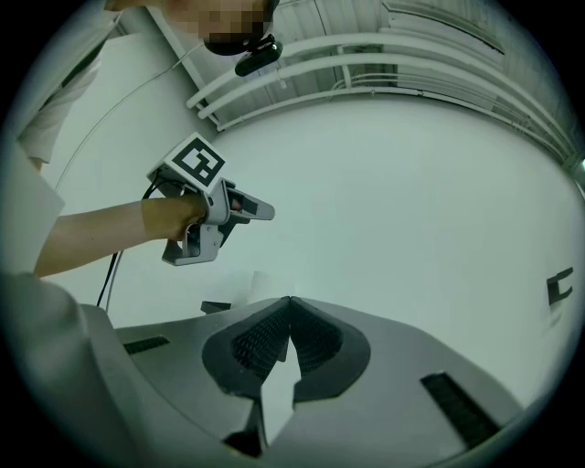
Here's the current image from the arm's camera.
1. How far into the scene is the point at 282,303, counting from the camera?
The camera is 98 mm from the point at 282,303.
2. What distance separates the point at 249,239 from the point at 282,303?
Best guess: 318 mm.
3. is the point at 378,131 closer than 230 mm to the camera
No
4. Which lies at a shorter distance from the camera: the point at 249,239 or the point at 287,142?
The point at 249,239 is in front.
